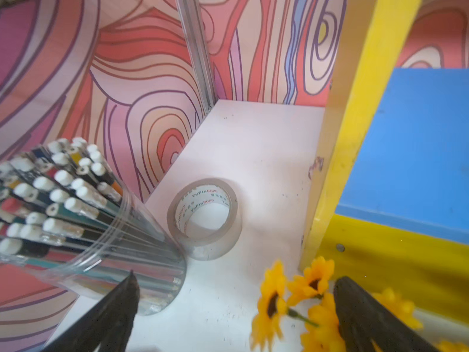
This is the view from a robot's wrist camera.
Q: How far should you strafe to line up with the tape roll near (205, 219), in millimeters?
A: Left by 46 mm
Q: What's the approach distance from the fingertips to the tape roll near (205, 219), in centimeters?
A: 18.3 cm
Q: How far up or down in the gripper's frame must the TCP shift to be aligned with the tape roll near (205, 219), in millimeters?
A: Down by 108 mm
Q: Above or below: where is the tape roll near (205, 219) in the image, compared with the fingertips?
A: Above
